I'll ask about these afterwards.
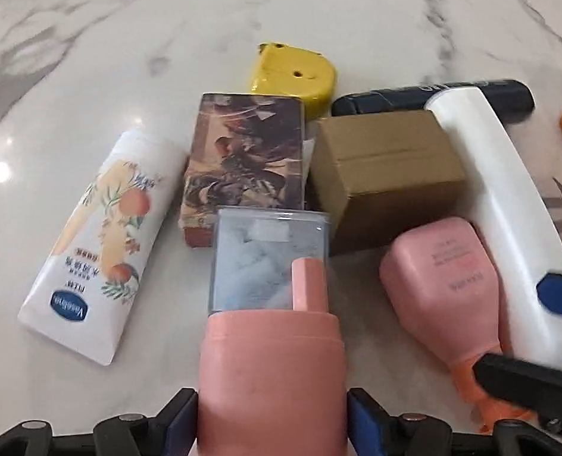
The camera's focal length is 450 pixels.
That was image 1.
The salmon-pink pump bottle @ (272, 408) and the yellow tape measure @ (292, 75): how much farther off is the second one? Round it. 13 cm, approximately.
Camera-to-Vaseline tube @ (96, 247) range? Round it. Maybe 19 cm.
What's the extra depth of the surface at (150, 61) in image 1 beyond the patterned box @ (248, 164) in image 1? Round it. 7 cm more distance.
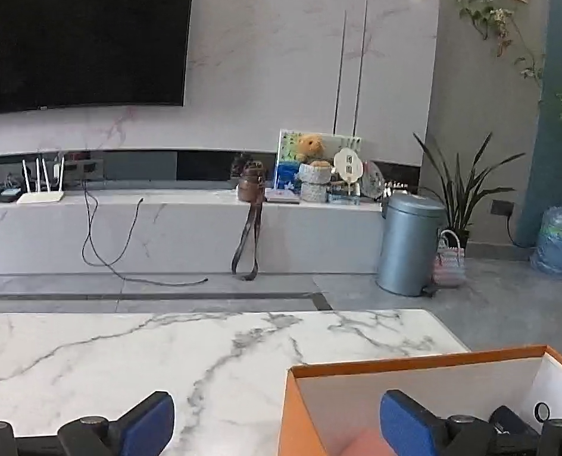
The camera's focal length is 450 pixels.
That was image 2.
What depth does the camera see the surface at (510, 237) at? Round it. Maybe 241 cm.
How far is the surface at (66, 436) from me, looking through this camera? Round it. Depth: 8 cm.
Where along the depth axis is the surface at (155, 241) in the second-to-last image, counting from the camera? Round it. 22 cm.
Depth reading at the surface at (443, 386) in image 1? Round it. Approximately 19 cm.
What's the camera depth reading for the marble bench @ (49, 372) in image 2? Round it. 46 cm, roughly.
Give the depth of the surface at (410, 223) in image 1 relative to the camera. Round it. 20 cm from the camera.
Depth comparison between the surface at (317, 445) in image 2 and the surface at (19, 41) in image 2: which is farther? The surface at (19, 41) in image 2 is further.
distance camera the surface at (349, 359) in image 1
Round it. 20 cm, roughly.
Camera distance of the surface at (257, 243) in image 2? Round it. Maybe 182 cm.
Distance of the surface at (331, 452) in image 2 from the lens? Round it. Close to 36 cm.
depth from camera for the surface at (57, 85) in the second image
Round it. That's 161 cm.
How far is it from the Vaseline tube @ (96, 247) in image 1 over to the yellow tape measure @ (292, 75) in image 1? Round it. The distance is about 15 cm.
